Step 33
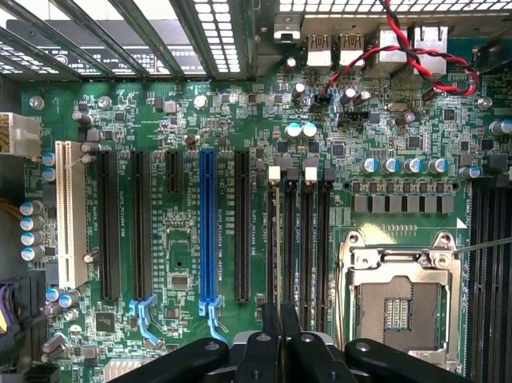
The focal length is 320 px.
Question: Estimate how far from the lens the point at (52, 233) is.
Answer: 8 in.

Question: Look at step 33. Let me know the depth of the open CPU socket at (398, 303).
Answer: 8 in.

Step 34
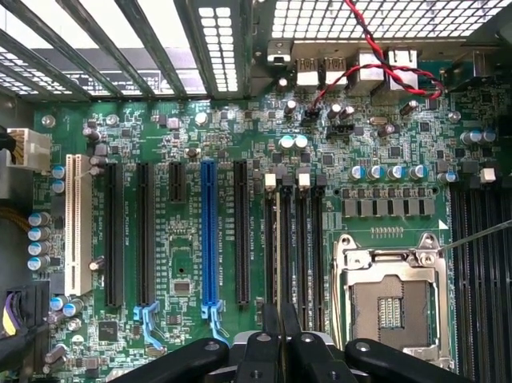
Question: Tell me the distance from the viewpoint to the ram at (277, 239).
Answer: 8 in.

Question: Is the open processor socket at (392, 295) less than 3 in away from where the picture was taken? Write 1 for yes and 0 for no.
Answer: 0

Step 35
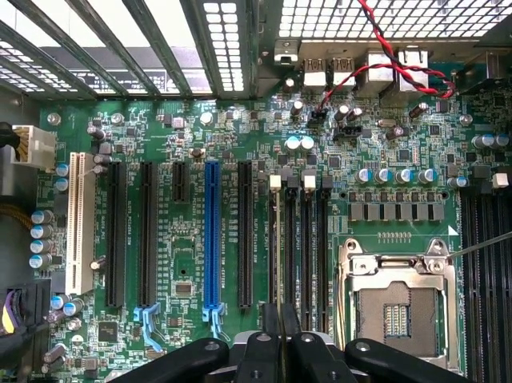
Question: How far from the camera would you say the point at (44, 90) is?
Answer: 8 in.

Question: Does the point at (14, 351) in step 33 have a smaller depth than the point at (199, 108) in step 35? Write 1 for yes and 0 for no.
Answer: 1

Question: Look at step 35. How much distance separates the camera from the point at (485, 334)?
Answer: 8 in.

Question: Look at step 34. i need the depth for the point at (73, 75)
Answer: 8 in.

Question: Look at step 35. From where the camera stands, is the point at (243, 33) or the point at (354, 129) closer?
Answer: The point at (243, 33).

